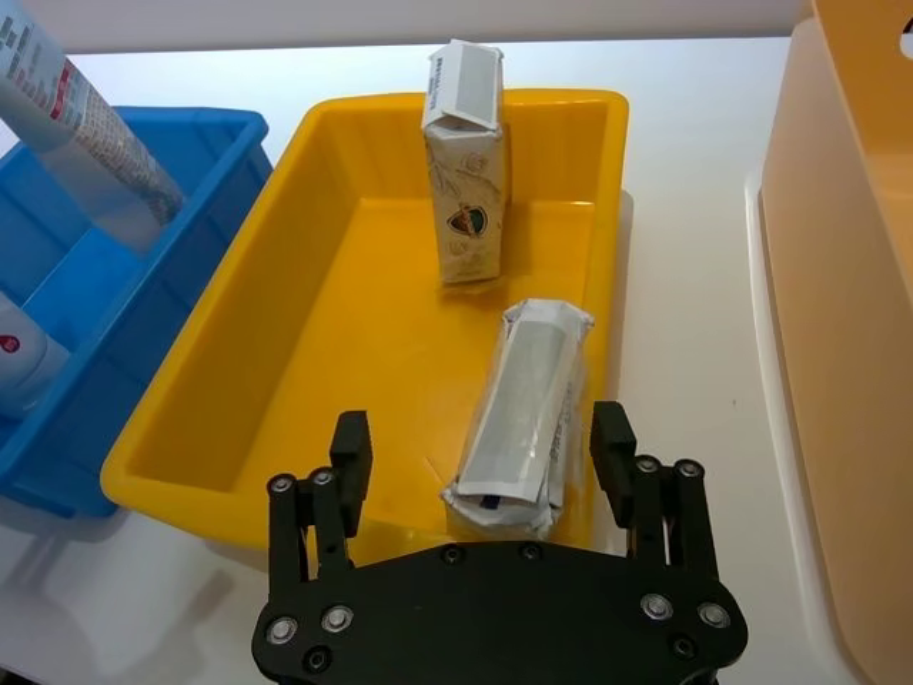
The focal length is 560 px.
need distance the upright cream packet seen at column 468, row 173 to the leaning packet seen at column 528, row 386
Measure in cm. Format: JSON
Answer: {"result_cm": 13.0}
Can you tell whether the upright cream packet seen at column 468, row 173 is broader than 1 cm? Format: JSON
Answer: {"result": true}
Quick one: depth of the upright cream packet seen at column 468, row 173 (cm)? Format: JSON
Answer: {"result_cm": 25.3}
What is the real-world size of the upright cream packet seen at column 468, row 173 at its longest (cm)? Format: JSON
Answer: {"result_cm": 12.0}
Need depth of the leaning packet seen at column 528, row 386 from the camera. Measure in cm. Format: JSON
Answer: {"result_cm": 15.9}
